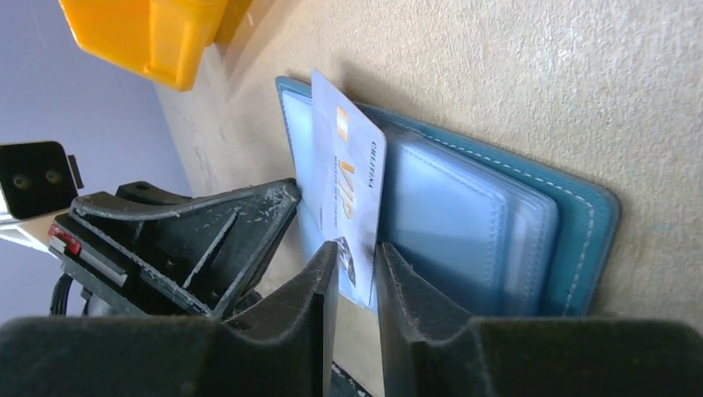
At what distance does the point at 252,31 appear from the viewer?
21.5 cm

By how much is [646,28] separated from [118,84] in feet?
2.35

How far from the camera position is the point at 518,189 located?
0.09 meters

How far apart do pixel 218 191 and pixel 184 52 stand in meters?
0.25

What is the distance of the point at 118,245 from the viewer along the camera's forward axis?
21.3cm

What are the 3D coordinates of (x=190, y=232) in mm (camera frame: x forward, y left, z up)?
(219, 87, -19)

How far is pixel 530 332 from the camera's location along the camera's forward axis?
0.107 feet

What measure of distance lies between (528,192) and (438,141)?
0.109 feet

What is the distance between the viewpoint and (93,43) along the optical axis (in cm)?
24.9

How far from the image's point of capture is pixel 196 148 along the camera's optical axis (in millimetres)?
483

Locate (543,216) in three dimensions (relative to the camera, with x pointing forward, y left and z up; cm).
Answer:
(8.5, -4.1, -0.4)

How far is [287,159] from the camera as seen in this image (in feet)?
0.77

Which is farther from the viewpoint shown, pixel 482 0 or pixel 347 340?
pixel 347 340

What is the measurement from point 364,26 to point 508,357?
4.81 inches

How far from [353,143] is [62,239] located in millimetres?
175

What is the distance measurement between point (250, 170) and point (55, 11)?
51.3 cm

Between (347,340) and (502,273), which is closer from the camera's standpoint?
(502,273)

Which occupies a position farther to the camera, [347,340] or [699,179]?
[347,340]

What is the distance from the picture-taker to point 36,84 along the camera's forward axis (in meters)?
0.59

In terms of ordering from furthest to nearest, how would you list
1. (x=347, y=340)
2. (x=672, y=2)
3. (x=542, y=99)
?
1. (x=347, y=340)
2. (x=542, y=99)
3. (x=672, y=2)

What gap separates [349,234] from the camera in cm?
16.2

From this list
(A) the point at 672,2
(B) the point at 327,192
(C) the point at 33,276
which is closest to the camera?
(A) the point at 672,2

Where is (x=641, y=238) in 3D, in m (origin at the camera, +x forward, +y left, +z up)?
(0.078, -0.059, -0.008)
